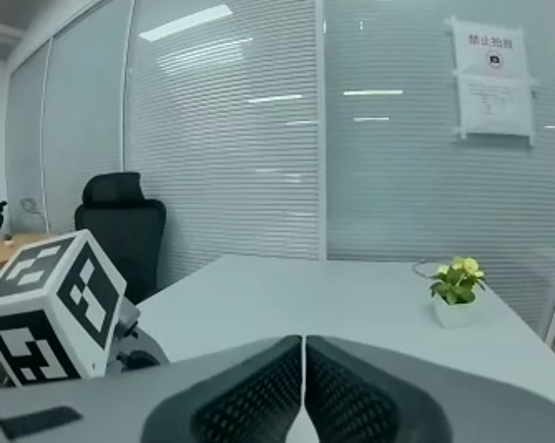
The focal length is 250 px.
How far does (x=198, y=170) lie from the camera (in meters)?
1.082

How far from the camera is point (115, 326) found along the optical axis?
6.31 inches

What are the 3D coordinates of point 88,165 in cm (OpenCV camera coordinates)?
(-115.0, -32.4, 134.0)

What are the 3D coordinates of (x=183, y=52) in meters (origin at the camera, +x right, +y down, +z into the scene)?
(-0.459, -0.782, 1.013)

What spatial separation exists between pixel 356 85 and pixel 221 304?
0.864 metres

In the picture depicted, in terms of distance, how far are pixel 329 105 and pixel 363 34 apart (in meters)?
0.318

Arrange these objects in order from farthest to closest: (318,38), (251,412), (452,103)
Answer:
(318,38) > (452,103) > (251,412)

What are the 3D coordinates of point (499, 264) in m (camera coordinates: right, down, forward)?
(0.853, 0.182, 0.753)

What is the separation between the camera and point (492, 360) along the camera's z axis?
0.322 meters

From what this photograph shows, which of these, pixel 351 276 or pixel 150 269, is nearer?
pixel 351 276

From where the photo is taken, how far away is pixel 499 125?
663 mm

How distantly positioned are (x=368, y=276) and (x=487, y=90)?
2.662ft

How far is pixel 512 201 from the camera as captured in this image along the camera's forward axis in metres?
0.700

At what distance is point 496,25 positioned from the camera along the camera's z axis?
1.902 feet

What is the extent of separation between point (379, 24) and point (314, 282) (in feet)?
3.218

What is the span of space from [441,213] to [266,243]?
0.694 m

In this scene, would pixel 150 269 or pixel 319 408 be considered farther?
pixel 150 269

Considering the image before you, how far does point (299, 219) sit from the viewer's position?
0.973 meters

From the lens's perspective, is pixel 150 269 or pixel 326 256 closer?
pixel 326 256

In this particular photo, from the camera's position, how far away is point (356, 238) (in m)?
0.926

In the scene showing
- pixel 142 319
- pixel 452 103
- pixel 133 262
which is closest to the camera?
pixel 142 319

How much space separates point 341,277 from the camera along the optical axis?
30.54 inches

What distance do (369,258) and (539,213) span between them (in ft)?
2.337
